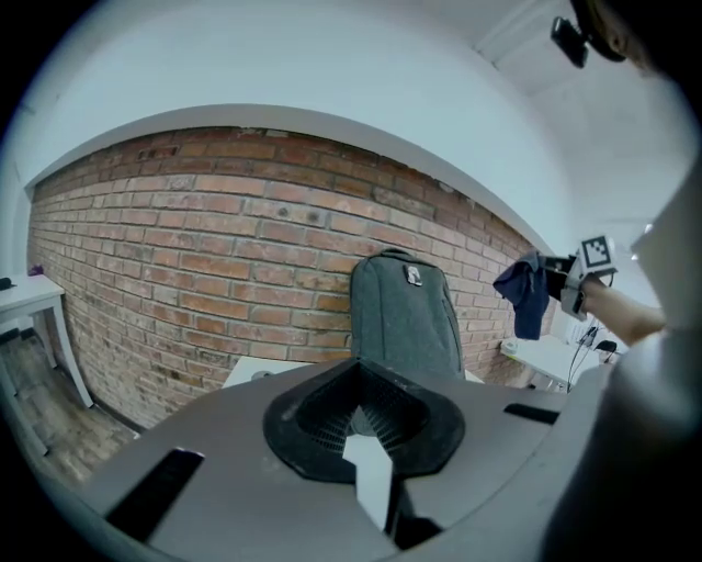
> Which would the camera see as farther away: the point at <386, 351> or the backpack @ <404, 314>? Tell me briefly.
the backpack @ <404, 314>
> I'd like the distance from the camera to the point at <210, 246>. Use centimetres. A rough figure will do. Answer in a sentence.
That's 37 cm.
> Can you measure the backpack @ <404, 314> to the point at <210, 246> in centimetres? A rough figure will do. Tell me briefly.
Roughly 53 cm in a straight line.
